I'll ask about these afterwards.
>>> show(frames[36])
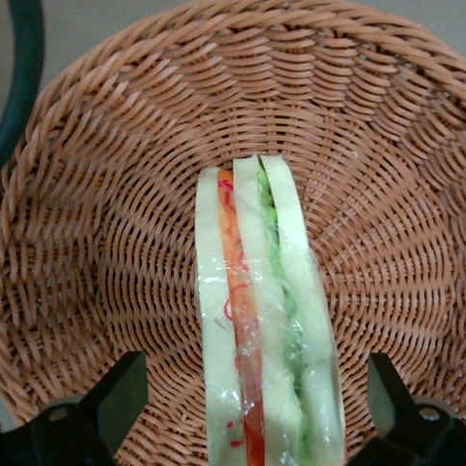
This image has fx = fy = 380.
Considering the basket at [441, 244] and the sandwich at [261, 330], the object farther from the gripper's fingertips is the basket.
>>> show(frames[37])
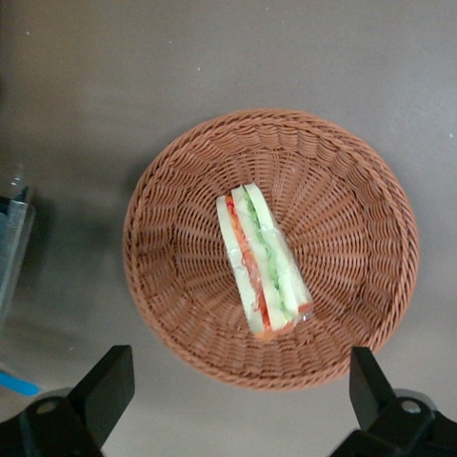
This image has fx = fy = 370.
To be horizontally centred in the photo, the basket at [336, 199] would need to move left.
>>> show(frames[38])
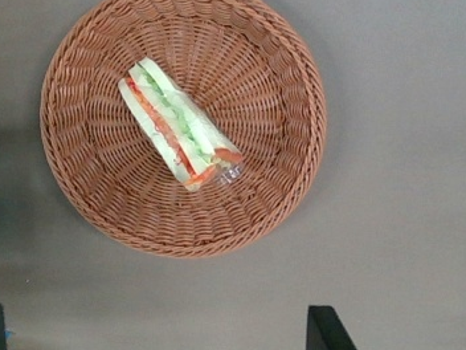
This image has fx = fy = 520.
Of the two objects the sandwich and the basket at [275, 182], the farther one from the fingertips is the basket.
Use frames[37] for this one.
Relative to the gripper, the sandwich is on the right.
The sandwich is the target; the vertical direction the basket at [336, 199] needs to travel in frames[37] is down.
